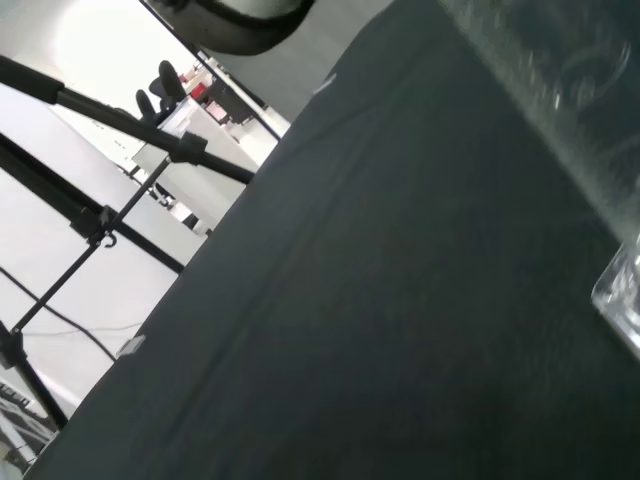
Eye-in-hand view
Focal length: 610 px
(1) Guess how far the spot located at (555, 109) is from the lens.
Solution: 32cm
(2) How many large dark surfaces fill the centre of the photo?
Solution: There is one large dark surface in the centre of the photo.
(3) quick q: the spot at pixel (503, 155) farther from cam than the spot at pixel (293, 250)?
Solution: no
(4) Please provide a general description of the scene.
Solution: A dark, cloth-like surface fills most of the tilted view, with transparent items along the right side. Black stand poles with joints appear on the left in front of pale surfaces. A bright, cluttered room is visible in the background.
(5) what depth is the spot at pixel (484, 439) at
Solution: 20cm
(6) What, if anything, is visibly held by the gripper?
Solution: No object can be clearly seen being held by the gripper.
